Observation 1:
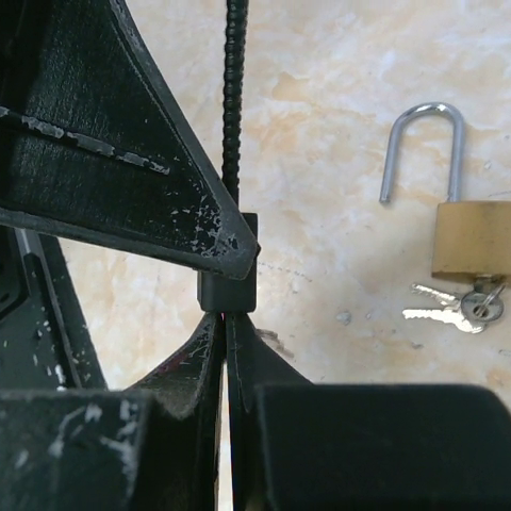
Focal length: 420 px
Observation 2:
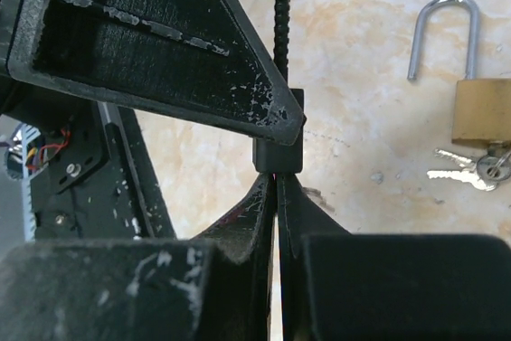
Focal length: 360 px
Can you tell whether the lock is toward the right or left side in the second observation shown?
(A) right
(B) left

(A) right

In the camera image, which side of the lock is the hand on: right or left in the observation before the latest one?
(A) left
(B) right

(A) left

